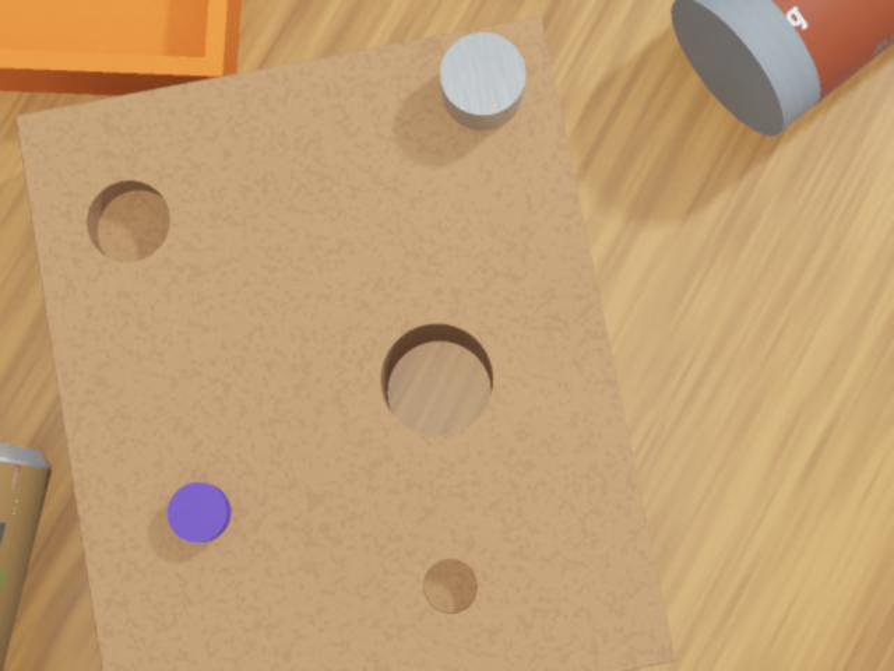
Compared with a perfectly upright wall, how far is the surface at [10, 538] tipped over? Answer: ~21 degrees.
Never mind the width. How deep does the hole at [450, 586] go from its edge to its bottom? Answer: ~0.8 cm.
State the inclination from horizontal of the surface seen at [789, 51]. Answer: ~25 degrees.
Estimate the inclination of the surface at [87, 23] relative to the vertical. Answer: ~90 degrees.
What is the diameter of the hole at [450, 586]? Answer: ~1.6 cm.
